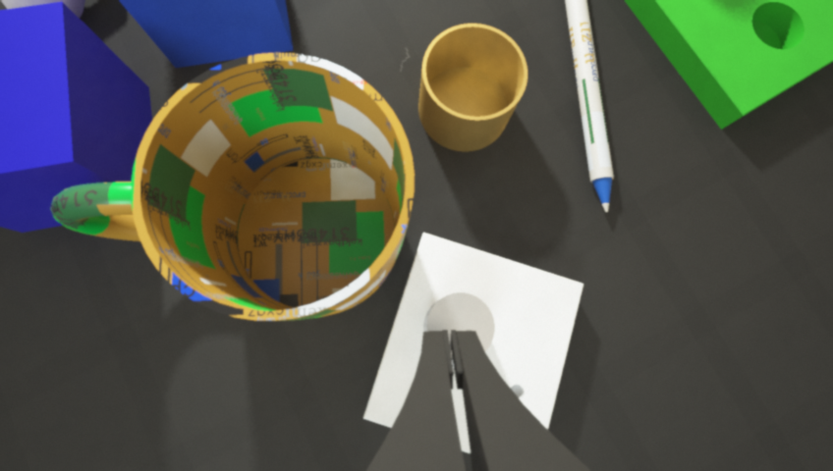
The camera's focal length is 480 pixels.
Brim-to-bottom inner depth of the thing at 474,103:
3.0cm
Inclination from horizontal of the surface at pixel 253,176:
86 deg
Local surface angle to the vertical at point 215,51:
0 deg
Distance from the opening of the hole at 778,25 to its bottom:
1.4cm
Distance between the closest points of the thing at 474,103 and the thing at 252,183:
3.0cm
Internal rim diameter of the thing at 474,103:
3.9cm
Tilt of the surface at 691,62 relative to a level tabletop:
90 deg
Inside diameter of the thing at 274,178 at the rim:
7.2cm
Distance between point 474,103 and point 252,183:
10.5cm
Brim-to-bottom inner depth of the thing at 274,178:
7.2cm
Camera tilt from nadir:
12 deg
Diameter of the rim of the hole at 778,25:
2.5cm
